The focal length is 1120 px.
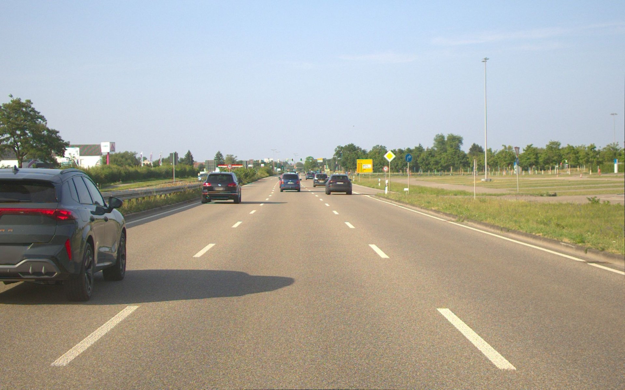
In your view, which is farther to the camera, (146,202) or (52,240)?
(146,202)

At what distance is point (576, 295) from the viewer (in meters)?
14.6

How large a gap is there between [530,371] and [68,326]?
15.8 feet

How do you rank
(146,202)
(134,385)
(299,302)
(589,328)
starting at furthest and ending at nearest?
(146,202), (299,302), (589,328), (134,385)

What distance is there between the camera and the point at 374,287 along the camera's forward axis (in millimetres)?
15235

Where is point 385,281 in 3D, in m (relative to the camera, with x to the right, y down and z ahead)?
(1.09, 1.30, 16.18)

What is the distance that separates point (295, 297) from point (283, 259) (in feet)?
19.7

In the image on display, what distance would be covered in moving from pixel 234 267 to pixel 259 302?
16.6 ft

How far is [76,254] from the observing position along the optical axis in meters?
11.8

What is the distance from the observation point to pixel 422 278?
16.9m

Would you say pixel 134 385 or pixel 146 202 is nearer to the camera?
pixel 134 385

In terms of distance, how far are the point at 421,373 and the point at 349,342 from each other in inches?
66.8

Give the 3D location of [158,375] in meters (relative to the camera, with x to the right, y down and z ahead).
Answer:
(-1.17, 1.41, 8.53)

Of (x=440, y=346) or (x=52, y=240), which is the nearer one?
(x=440, y=346)

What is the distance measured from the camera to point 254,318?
38.8ft

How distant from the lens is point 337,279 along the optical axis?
16498 millimetres

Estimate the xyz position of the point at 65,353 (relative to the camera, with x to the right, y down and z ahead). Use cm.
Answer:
(-209, 138, 954)

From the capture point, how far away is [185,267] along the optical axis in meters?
18.4

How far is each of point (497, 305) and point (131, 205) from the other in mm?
27133

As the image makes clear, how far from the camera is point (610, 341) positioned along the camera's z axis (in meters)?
10.5

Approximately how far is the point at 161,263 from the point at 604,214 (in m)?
29.2

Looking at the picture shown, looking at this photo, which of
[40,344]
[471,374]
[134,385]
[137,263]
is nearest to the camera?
[134,385]

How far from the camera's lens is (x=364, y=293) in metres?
14.5
